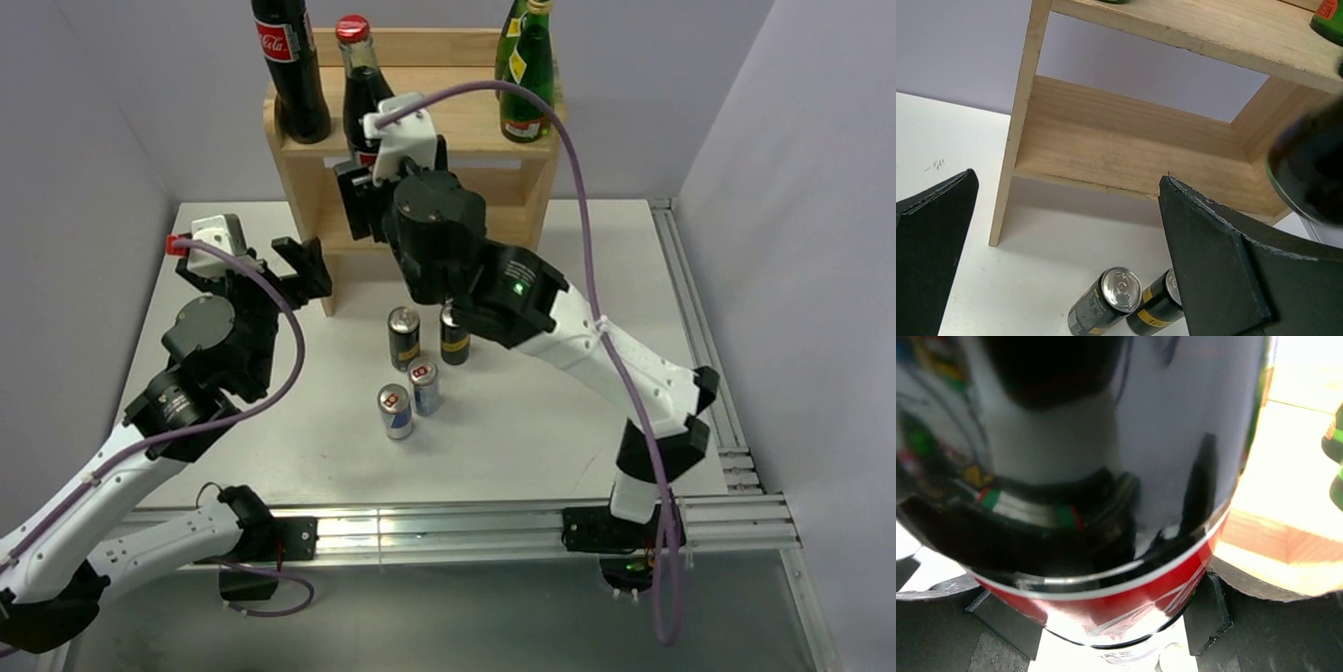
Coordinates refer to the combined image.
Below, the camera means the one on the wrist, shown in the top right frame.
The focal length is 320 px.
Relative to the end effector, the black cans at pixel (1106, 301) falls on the right.
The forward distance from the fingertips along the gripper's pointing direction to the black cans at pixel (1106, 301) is 1.5 cm.
